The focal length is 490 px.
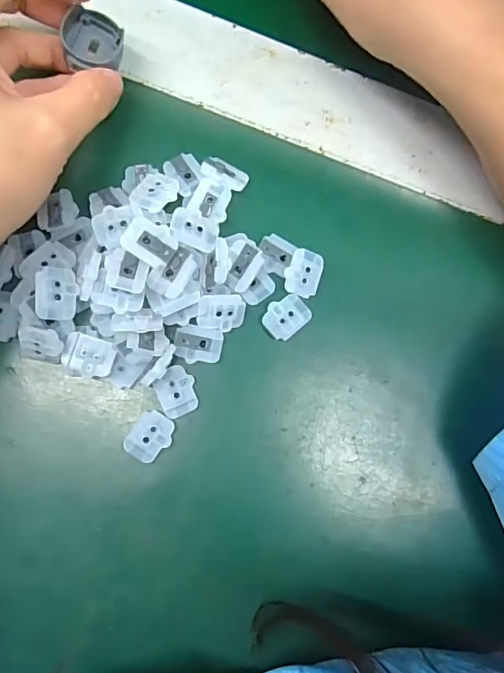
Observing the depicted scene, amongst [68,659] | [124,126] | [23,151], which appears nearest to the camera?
[23,151]

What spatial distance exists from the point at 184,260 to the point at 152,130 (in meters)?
0.073

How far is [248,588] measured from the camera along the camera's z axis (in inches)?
8.45

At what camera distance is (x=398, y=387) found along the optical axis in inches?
9.18

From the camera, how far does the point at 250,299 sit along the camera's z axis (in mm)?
223

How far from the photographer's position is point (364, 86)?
250 millimetres

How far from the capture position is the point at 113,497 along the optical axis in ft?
0.691

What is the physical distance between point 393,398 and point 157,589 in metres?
0.135

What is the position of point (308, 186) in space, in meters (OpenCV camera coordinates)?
(0.028, -0.073, 0.241)

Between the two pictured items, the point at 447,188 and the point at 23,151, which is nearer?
the point at 23,151

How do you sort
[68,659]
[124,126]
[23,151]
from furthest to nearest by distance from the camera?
[124,126], [68,659], [23,151]

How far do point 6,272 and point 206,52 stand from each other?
14.4 cm

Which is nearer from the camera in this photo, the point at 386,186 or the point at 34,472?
the point at 34,472

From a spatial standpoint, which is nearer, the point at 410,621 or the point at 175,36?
the point at 410,621

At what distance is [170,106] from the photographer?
9.34 inches

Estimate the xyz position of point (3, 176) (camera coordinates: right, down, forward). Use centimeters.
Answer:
(-8.7, -5.6, 17.1)

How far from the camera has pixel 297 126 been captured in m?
0.244

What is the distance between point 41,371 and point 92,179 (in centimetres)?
8.9

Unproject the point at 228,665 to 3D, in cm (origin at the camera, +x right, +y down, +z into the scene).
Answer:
(-1.0, 13.9, 20.8)

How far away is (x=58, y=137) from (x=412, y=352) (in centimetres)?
17.9

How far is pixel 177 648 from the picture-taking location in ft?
0.683

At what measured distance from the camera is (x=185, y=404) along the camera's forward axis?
8.60 inches

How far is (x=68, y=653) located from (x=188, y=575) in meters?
0.058
